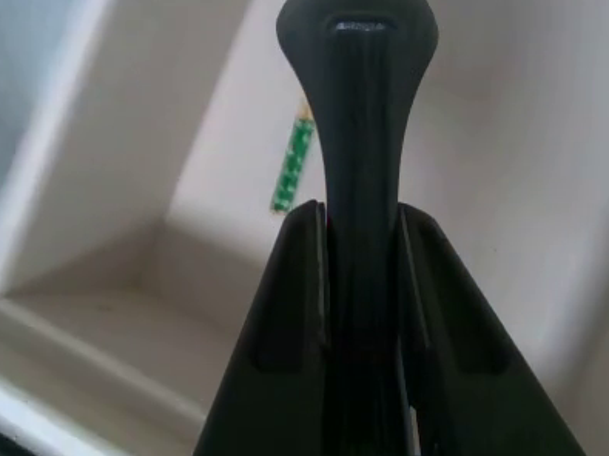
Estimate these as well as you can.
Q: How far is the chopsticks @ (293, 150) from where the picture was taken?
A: 15 in
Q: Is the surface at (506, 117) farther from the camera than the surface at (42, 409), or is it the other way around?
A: The surface at (506, 117)
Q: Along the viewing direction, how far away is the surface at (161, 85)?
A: 13 in
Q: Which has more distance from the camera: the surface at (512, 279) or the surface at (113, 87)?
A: The surface at (512, 279)
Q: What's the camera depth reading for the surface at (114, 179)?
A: 13 in
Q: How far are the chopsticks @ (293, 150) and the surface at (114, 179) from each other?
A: 5 in
